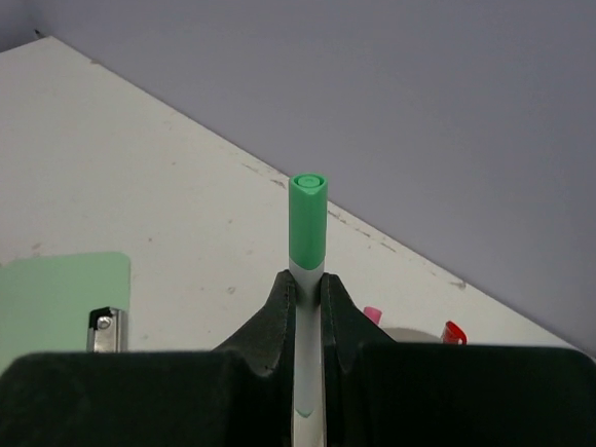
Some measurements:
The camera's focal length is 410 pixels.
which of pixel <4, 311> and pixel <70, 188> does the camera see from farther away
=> Pixel <70, 188>
